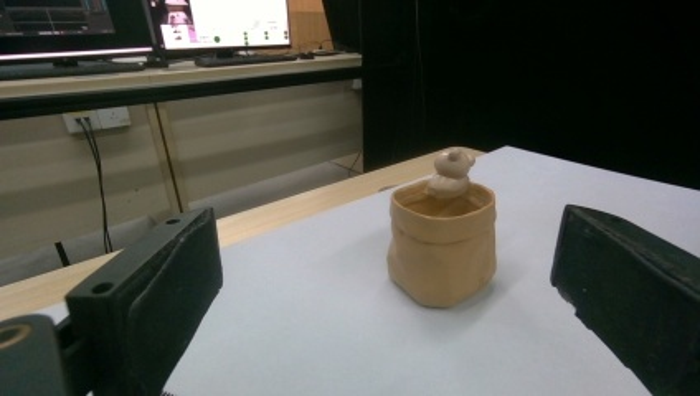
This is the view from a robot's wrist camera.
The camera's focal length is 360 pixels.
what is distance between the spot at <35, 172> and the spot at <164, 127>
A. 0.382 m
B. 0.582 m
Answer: A
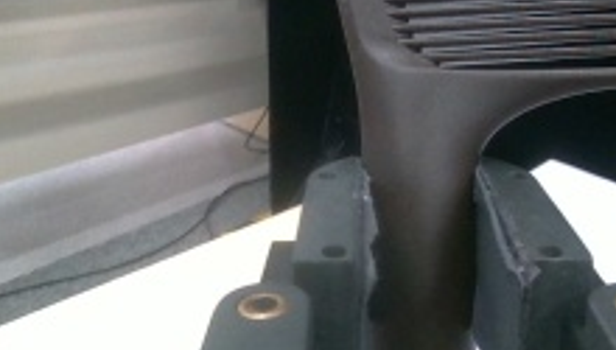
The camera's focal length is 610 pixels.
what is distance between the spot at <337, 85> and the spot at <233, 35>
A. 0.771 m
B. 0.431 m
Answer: B
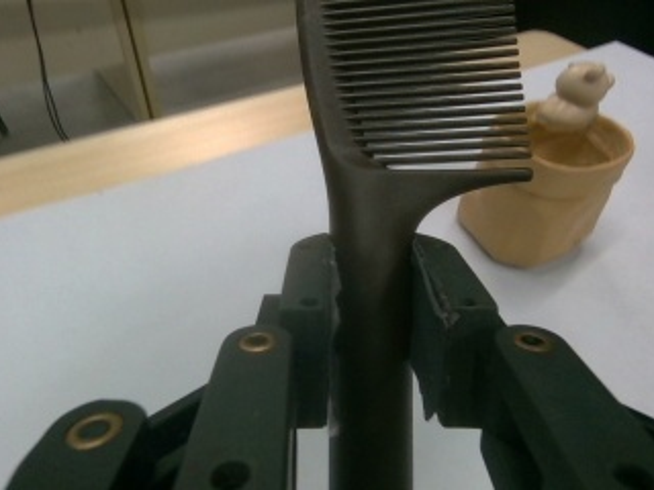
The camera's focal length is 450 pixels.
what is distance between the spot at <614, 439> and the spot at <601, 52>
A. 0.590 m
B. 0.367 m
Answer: A
